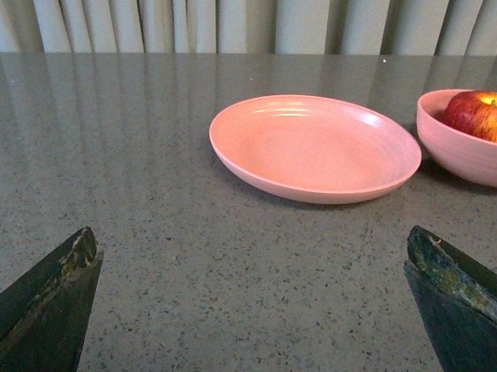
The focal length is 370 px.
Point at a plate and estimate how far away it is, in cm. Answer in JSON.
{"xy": [313, 148], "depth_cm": 37.7}
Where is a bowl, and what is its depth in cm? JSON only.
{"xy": [462, 154], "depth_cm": 29.8}
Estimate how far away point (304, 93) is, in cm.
53.9
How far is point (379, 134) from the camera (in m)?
0.382
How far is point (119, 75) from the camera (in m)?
0.597
